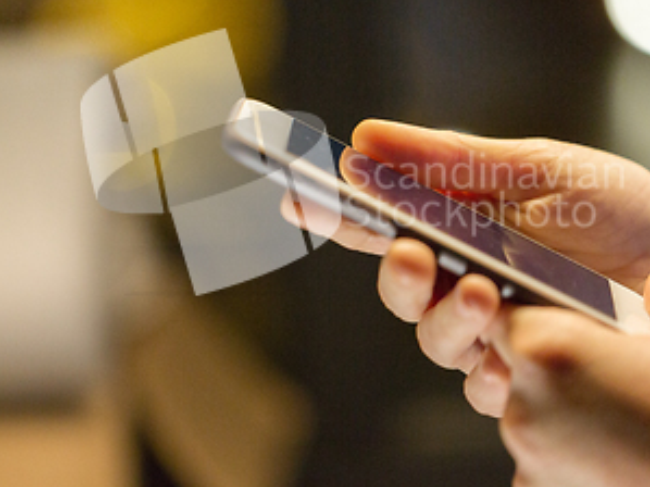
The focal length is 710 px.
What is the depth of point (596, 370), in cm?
15.6
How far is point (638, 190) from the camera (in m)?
0.250
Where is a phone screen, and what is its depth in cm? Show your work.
Position in the image: (457, 220)
Opposite edges: (292, 133), (614, 311)
Apparent span = √((614 − 292)² + (311 − 133)²) = 368 px
Physical span ≈ 9.9 cm
Depth = focal length × physical span / apparent span = 710 × 9.9 / 368 = 19.1 cm
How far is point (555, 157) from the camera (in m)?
0.250
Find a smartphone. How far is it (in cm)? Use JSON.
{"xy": [422, 216], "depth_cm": 18.2}
